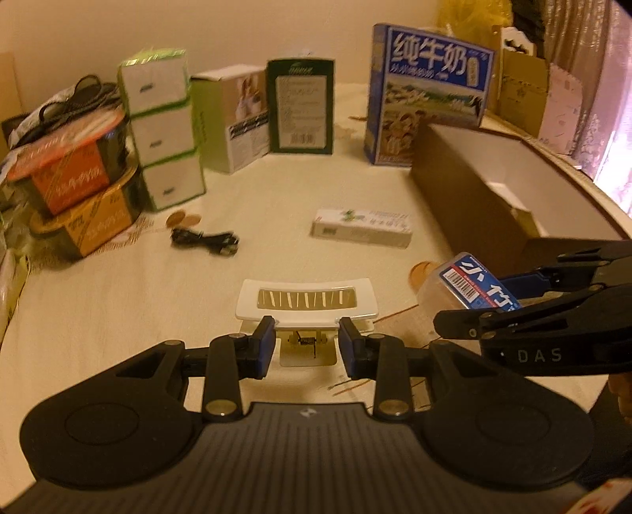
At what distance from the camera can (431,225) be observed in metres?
0.411

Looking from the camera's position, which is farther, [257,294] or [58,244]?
[58,244]

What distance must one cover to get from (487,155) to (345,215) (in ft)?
1.179

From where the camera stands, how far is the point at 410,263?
352 mm

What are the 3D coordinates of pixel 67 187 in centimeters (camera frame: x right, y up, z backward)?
(-32.5, 8.6, -29.4)

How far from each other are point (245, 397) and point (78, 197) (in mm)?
346

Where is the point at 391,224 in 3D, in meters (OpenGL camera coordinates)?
(0.107, 0.034, -0.369)

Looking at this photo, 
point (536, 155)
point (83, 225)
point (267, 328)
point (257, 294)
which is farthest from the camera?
point (536, 155)

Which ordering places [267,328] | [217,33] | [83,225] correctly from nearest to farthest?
[267,328], [83,225], [217,33]

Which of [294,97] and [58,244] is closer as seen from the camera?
[58,244]

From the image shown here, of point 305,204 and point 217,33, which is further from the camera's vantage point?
point 217,33

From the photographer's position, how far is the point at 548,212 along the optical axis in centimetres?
39.8

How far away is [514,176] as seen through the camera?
1.624ft

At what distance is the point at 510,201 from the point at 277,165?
47.1cm

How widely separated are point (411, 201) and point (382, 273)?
18.1cm

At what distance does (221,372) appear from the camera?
77mm

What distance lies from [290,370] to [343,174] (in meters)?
0.375

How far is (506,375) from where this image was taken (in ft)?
0.208

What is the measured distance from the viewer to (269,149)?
0.590 m

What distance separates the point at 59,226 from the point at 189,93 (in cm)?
26.3

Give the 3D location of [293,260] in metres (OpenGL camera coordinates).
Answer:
(-0.018, -0.012, -0.356)

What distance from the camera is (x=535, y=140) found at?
84.9cm

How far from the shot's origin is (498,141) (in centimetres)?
46.8
